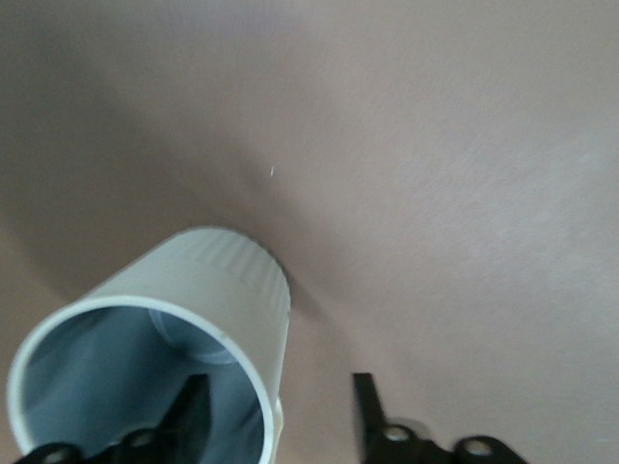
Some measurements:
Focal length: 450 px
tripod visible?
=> no
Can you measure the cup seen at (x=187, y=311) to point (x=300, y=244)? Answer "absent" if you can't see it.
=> 9.6 cm
